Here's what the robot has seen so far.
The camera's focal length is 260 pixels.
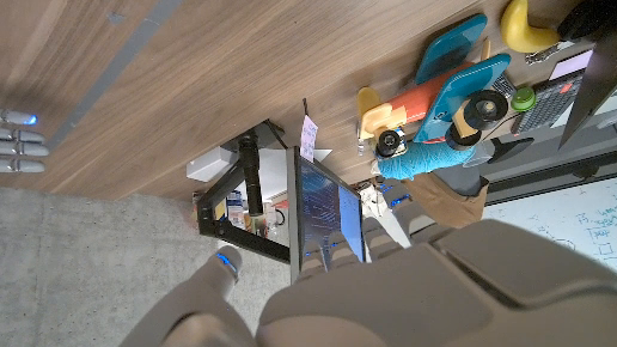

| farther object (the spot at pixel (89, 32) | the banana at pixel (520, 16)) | The banana at pixel (520, 16). |
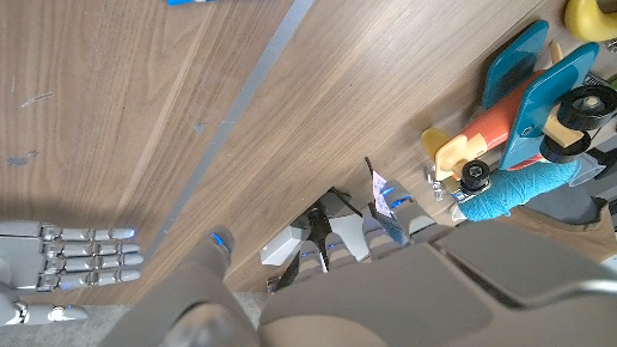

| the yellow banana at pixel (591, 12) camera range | 44.8 cm. |
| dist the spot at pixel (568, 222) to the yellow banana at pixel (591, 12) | 130.6 cm. |
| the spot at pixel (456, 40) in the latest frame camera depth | 39.4 cm. |
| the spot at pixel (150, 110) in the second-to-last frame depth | 46.7 cm. |
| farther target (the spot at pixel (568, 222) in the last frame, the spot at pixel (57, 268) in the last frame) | The spot at pixel (568, 222) in the last frame. |
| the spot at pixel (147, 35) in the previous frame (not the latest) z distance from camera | 33.9 cm. |
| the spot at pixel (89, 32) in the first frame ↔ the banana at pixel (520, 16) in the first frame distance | 62.7 cm. |
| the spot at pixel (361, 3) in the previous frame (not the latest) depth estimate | 36.9 cm. |
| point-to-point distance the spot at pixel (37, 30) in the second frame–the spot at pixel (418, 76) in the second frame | 45.0 cm. |
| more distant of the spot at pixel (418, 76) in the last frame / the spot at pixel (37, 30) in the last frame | The spot at pixel (418, 76) in the last frame. |
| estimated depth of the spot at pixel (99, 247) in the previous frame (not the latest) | 73.4 cm. |
